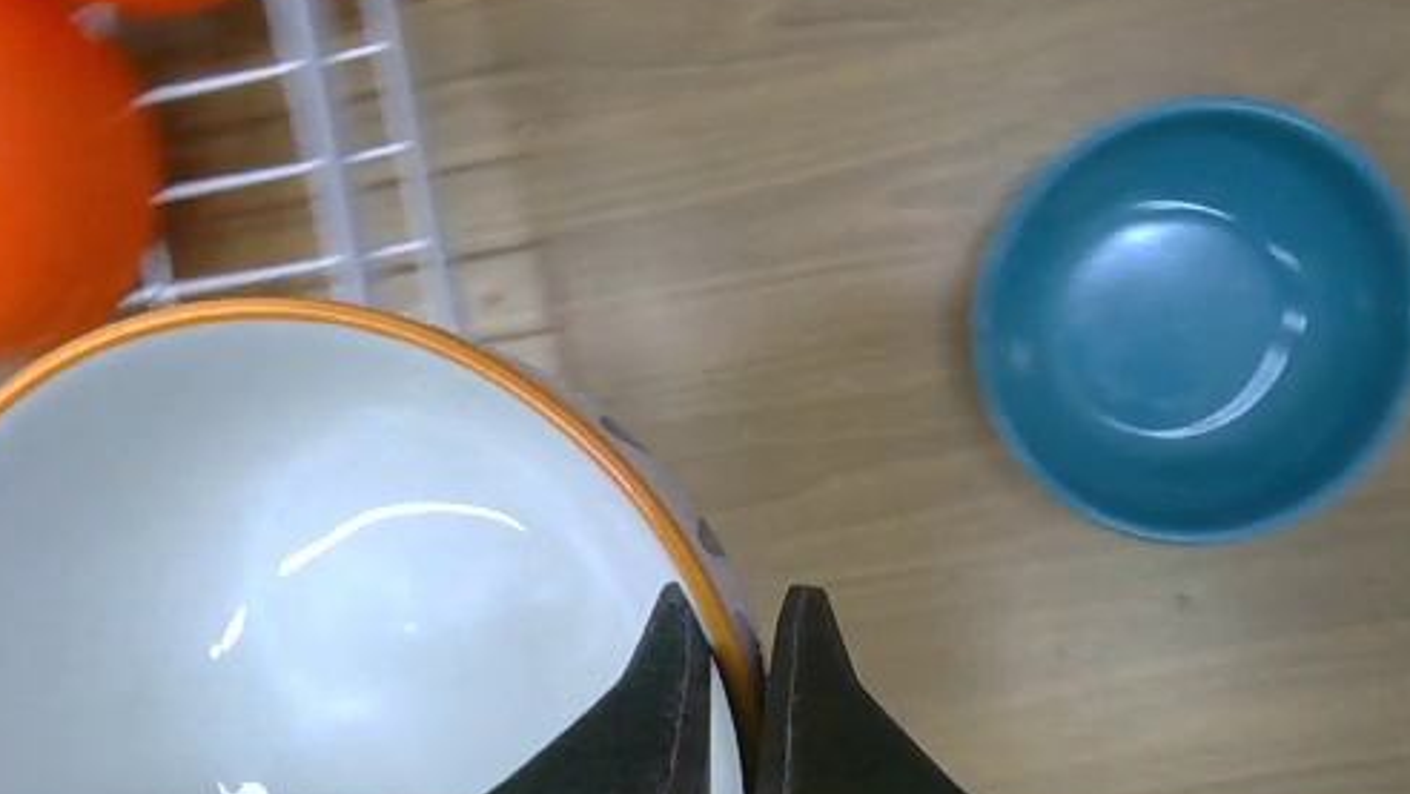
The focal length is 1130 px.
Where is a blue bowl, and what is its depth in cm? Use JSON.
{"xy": [1205, 316], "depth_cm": 32.1}
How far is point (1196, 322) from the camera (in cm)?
32.1
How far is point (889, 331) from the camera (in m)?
0.34
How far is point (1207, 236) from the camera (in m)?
0.32
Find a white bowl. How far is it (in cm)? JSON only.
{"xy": [256, 554], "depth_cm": 16.0}
